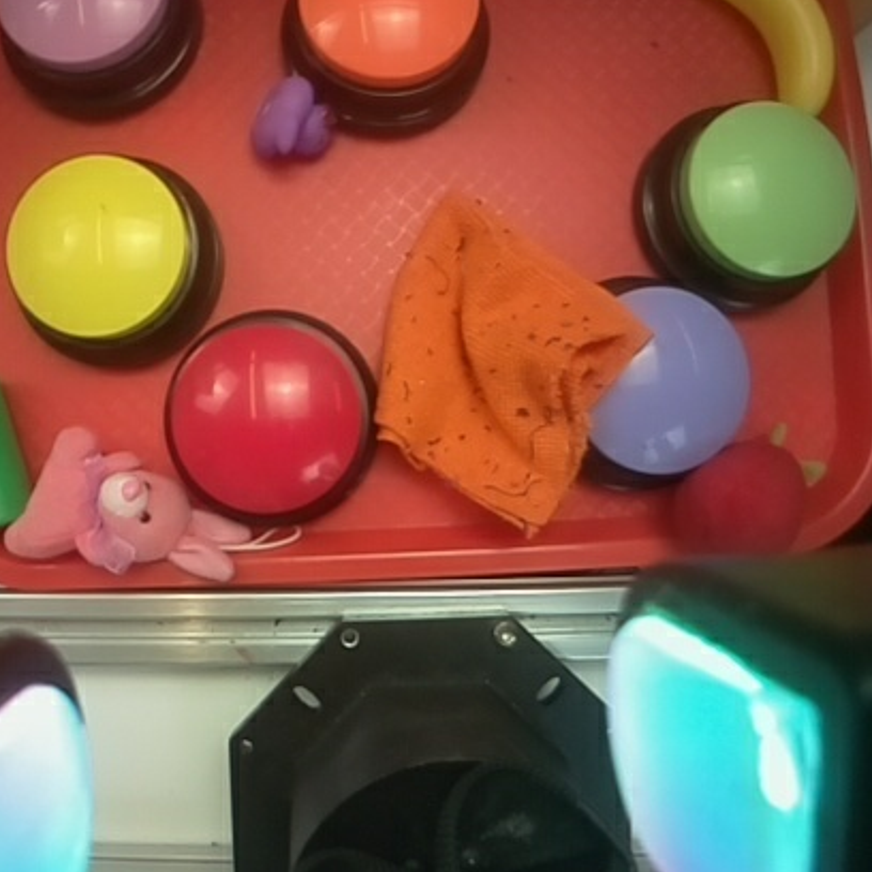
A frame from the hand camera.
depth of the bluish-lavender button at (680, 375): 10.2 inches
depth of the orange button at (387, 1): 10.4 inches
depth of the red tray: 11.8 inches
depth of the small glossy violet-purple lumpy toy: 10.8 inches
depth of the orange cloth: 10.3 inches
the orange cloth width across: 3.6 inches
